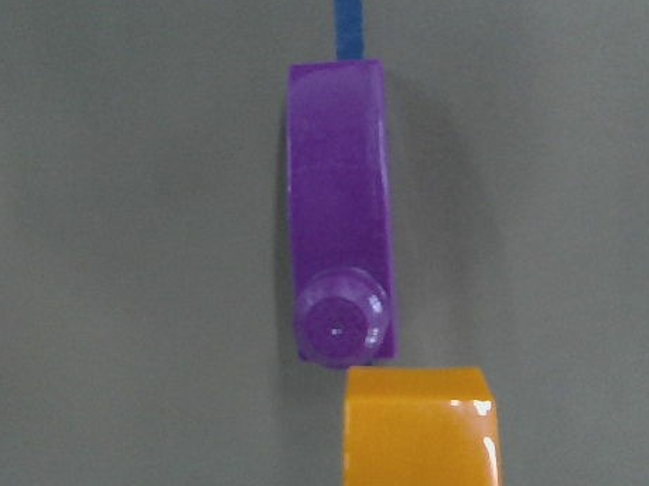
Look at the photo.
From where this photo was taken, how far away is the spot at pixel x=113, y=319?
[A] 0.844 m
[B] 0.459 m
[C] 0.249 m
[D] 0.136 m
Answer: [C] 0.249 m
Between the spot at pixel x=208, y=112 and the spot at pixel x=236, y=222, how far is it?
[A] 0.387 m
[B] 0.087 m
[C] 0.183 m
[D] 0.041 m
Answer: [D] 0.041 m
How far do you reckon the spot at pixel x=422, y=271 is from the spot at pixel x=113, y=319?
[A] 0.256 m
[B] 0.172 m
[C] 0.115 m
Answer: [C] 0.115 m
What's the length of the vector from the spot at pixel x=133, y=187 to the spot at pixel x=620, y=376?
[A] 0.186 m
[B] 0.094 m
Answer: [A] 0.186 m
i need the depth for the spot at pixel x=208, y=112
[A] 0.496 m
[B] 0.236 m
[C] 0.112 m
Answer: [B] 0.236 m
